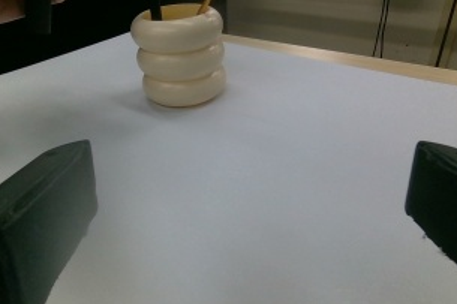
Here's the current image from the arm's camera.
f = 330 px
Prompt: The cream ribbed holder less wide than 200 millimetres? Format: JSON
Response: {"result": true}

